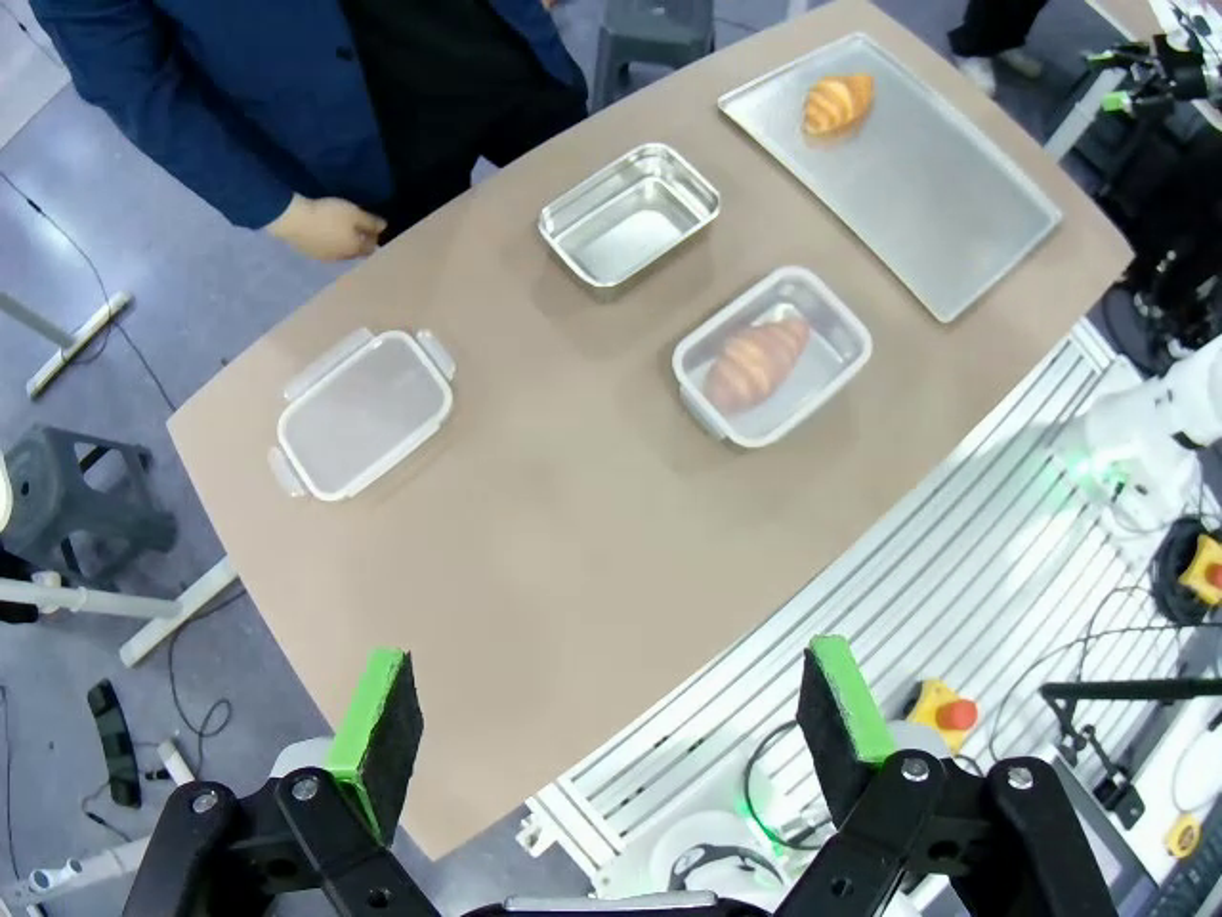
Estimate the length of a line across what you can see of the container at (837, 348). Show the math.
Physical span ≈ 14.2 cm
Edge pixels: (727, 304), (813, 414)
Apparent span = √((813 - 727)² + (414 - 304)²) = 140 px
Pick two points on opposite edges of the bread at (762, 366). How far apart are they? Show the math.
Physical span ≈ 6.9 cm
Edge pixels: (733, 337), (780, 384)
Apparent span = √((780 - 733)² + (384 - 337)²) = 66 px
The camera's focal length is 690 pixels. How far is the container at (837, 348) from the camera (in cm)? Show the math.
Depth = focal length · physical span / apparent span = 690 · 14.2 / 140 = 70.0 cm
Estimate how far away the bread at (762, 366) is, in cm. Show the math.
Depth = focal length · physical span / apparent span = 690 · 6.9 / 66 = 72.1 cm
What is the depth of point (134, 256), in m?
1.791
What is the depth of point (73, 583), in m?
1.362
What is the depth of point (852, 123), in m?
0.800
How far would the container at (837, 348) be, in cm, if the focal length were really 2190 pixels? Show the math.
Depth = focal length · physical span / apparent span = 2190 · 14.2 / 140 = 222.1 cm
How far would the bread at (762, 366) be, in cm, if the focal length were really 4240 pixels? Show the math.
Depth = focal length · physical span / apparent span = 4240 · 6.9 / 66 = 443.3 cm
